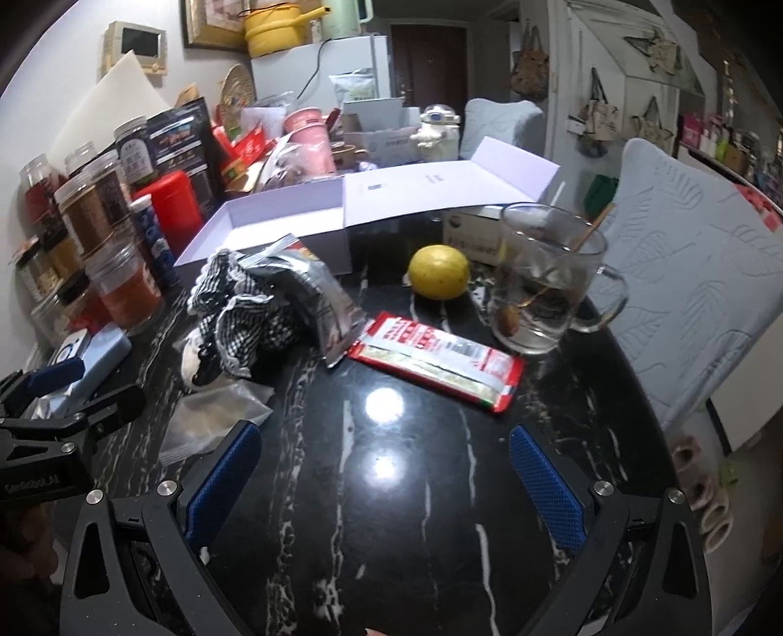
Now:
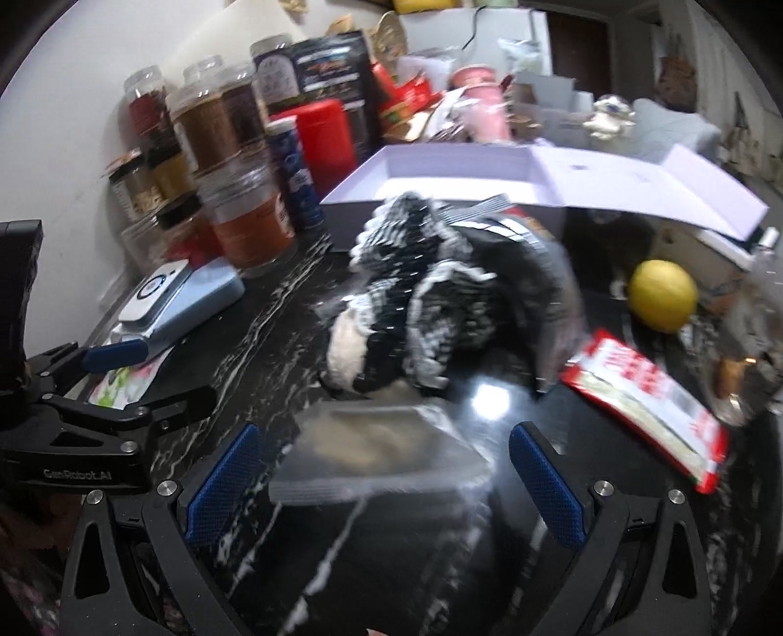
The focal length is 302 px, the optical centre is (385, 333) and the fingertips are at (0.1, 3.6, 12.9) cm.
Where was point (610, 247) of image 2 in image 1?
[410, 245]
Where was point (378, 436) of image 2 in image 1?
[211, 409]
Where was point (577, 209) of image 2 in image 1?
[360, 225]
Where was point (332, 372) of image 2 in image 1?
[184, 380]
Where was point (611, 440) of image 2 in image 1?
[394, 389]
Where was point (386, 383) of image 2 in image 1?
[214, 378]
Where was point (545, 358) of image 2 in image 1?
[324, 343]
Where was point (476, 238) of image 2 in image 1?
[261, 274]
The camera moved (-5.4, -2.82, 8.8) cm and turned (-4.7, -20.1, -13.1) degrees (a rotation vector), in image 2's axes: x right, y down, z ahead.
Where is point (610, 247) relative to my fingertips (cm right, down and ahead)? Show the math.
In image 1: (410, 245)
Lens distortion: too large to triangulate
Estimated depth ≈ 21.3 cm
Right of the camera ≈ 20.8 cm
Down from the camera ≈ -8.0 cm
From the fingertips = (right, down, depth) - fingertips = (20.8, -8.0, 21.3) - (0.1, 3.6, 12.9) = (20.7, -11.6, 8.4) cm
Would closing now pinch that exact spot? no
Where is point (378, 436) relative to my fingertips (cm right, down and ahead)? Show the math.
In image 1: (211, 409)
Lens distortion: large, but it has little effect on this depth
With the camera's turn undone = (211, 409) rotated by (4.7, 20.1, 13.1) degrees = (325, 351)
Disparity in y = 351 - 436 = -85 px
Pixels from centre = 351 - 333 = 18 px
Depth = (focal length * move down - pixels from centre * move ahead) / disparity = (302 * (-2.82) - 18 * 8.8) / (-85) = (-851.64 - 158.4) / (-85) = -1010.04 / (-85) = 11.9 cm
Right of the camera = (x - centre x) * depth / focal length = (378 - 385) * 11.9 / 302 = -0.3 cm
Down from the camera = (y - centre y) * depth / focal length = (436 - 333) * 11.9 / 302 = 4.1 cm
From the fingertips = (right, down, depth) - fingertips = (-0.3, 4.1, 11.9) - (0.1, 3.6, 12.9) = (-0.4, 0.5, -1.0) cm
Would closing now pinch that exact spot? yes
